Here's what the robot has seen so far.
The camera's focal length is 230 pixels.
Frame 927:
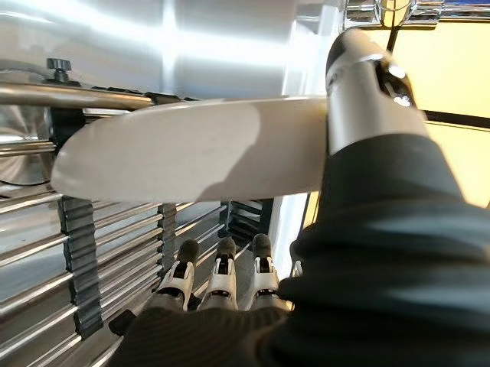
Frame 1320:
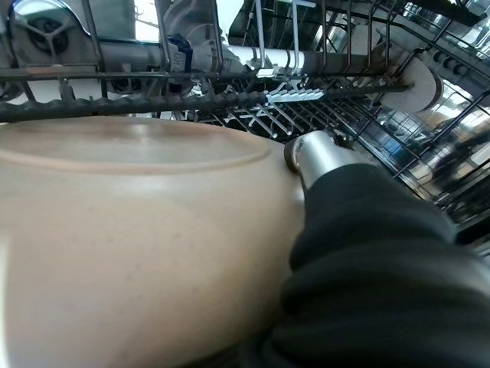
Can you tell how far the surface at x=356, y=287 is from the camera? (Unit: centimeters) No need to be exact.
5 centimetres
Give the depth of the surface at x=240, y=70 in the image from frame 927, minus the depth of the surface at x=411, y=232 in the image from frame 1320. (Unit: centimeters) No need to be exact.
25 centimetres
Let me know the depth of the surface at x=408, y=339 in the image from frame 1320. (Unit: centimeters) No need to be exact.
4 centimetres
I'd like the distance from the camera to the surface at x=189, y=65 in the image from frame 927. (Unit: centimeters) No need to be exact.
32 centimetres
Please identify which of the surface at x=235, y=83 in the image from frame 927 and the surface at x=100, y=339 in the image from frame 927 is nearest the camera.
the surface at x=100, y=339 in the image from frame 927
